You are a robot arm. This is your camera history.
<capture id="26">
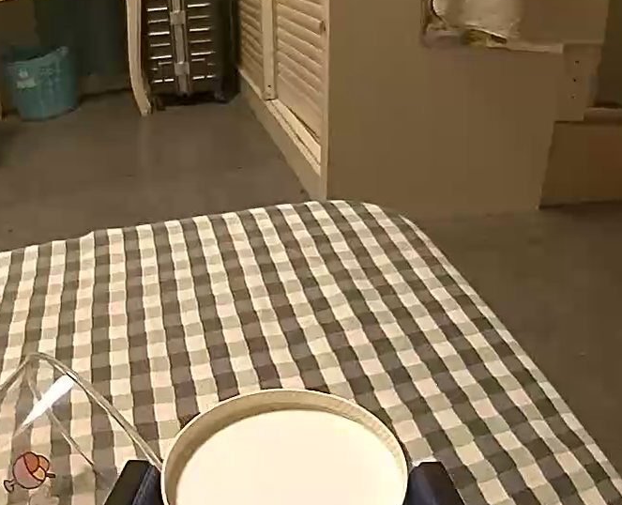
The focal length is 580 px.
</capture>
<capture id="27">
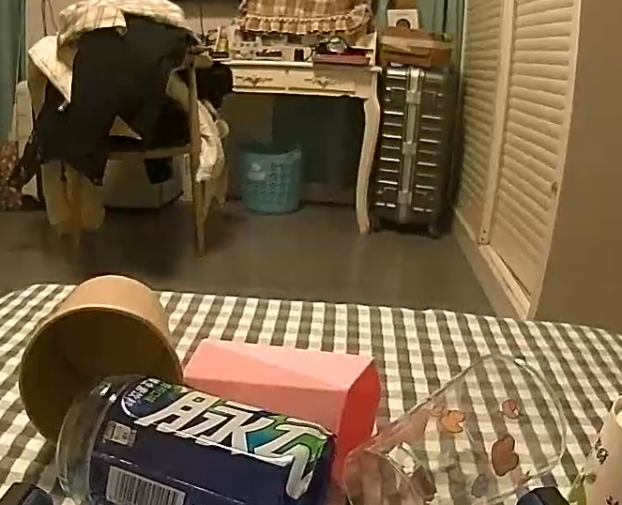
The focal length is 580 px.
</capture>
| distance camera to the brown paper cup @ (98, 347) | 28 centimeters |
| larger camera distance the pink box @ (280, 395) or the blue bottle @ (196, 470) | the pink box |
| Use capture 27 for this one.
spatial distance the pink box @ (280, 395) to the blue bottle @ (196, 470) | 7 centimeters |
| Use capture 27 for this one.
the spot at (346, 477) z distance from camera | 24 centimeters |
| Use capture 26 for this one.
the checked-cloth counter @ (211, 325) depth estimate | 28 centimeters |
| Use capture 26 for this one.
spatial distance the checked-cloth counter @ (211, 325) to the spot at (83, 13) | 237 centimeters |
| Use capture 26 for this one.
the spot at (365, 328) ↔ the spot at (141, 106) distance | 210 centimeters |
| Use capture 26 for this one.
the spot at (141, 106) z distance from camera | 216 centimeters |
